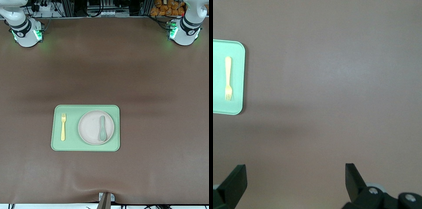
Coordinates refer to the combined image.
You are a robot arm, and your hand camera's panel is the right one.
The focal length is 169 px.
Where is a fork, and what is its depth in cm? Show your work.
Pixel: (228, 78)
Opposite edges: (228, 56), (228, 100)
Size in pixels = 100 - 56 = 44 px
Real size: about 16.0 cm
Distance from the camera = focal length * real size / size in pixels = 169 * 16.0 / 44 = 61.5 cm
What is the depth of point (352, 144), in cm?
63.7
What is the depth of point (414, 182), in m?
0.649
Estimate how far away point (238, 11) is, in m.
0.587
